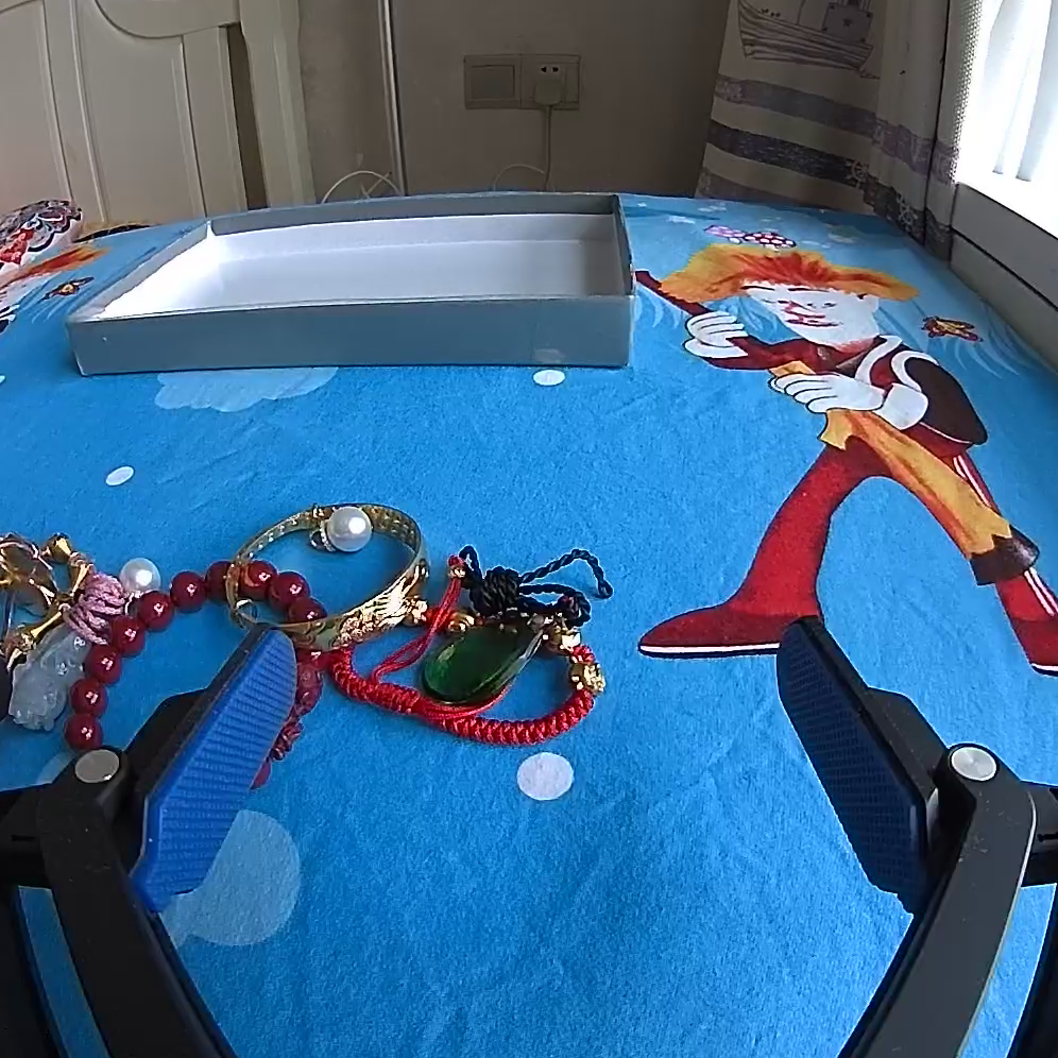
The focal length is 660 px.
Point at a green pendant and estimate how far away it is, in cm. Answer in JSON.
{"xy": [473, 667], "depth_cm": 15.7}
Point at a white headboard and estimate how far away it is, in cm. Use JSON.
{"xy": [36, 78], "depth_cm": 80.6}
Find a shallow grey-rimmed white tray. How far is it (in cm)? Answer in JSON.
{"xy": [509, 274], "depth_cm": 36.7}
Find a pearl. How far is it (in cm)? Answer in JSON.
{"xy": [350, 524], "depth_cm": 19.2}
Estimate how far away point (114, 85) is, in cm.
83.8
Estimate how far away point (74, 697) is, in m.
0.139
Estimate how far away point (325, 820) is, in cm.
12.8
